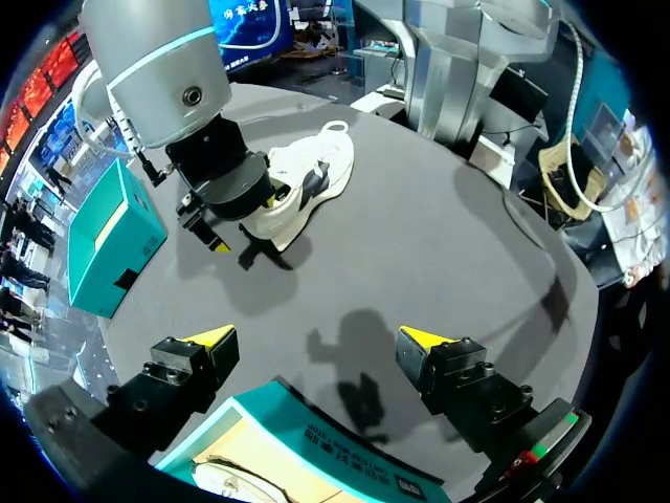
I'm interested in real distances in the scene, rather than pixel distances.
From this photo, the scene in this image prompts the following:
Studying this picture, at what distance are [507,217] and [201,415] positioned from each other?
0.733 m

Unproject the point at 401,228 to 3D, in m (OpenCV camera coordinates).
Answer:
(0.133, -0.037, 0.380)

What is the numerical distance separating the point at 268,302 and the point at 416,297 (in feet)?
0.785

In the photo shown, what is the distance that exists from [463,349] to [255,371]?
325 millimetres

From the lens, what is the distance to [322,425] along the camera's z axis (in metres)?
0.237

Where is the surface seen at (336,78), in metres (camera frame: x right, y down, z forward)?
(0.124, -2.205, 2.221)

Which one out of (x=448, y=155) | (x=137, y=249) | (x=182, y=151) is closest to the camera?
(x=182, y=151)

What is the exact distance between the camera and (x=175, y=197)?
0.478m

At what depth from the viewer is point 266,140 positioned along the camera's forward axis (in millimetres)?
521

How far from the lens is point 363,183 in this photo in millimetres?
429

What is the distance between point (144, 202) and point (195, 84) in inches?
19.50

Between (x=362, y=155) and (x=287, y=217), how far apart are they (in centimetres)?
24.6

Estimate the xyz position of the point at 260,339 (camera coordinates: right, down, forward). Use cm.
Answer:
(-10.7, 14.3, 32.4)

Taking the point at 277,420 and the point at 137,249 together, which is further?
the point at 137,249

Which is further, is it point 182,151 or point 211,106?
point 182,151

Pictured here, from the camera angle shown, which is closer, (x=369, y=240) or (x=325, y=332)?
(x=325, y=332)

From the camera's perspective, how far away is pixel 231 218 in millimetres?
192

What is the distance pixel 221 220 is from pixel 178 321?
226 mm

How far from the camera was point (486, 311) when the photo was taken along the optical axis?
30.0 centimetres

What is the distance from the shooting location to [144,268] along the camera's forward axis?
398mm

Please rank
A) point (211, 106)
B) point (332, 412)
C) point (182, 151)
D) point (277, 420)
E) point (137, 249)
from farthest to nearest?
1. point (137, 249)
2. point (332, 412)
3. point (277, 420)
4. point (182, 151)
5. point (211, 106)

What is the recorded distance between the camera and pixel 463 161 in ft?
1.437

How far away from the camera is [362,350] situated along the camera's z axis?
0.304 metres
